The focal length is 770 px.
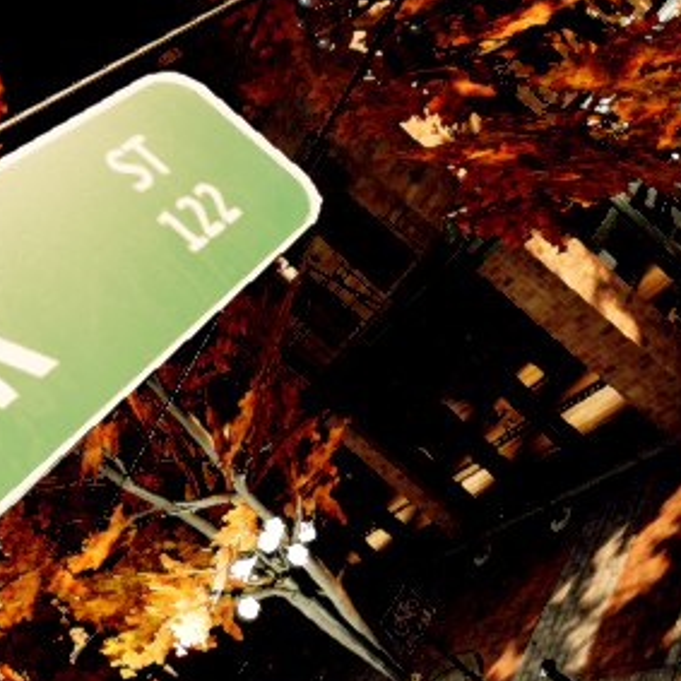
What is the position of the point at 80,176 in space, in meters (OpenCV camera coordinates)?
(-0.51, -0.31, 1.47)

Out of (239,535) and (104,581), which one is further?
(104,581)

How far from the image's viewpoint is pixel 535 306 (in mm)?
10172

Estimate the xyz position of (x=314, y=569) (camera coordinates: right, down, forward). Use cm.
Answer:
(-38, 301, 989)

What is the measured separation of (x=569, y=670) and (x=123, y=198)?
8.39 meters

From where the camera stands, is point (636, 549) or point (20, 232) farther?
point (636, 549)

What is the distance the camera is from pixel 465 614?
11.9 m

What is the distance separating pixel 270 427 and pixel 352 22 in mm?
5406

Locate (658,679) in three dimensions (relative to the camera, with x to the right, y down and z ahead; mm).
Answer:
(2871, 3123, 7070)

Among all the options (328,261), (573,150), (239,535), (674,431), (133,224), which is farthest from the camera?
(328,261)

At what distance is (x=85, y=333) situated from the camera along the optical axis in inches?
51.5

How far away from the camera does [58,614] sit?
14.0 metres

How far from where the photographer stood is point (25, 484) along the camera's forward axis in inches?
44.7

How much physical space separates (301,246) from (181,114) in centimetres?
1045

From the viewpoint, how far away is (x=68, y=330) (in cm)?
130

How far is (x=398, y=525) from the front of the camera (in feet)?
50.2

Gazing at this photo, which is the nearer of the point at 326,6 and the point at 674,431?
the point at 326,6

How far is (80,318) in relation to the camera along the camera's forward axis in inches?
51.9

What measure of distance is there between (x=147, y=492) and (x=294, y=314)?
14.5ft

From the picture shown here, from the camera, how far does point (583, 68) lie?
21.5ft

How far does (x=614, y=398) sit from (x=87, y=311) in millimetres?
13304

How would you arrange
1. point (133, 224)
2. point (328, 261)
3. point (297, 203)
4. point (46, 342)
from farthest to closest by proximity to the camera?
point (328, 261)
point (297, 203)
point (133, 224)
point (46, 342)

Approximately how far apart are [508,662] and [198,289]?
372 inches
